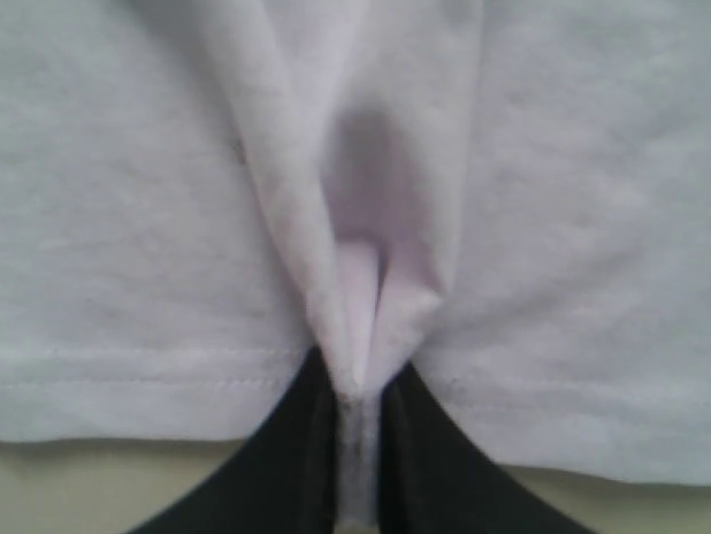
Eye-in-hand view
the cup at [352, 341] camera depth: Not in view.
